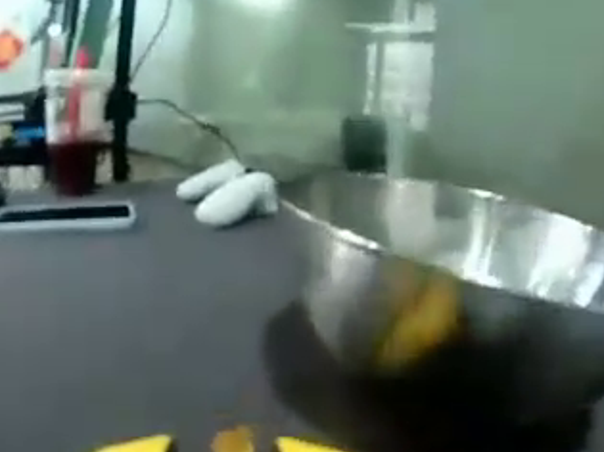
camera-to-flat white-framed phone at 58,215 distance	38.3 cm
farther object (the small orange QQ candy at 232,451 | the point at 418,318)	the small orange QQ candy at 232,451
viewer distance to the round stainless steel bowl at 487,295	9.1 cm
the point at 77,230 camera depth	36.3 cm
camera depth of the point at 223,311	24.8 cm
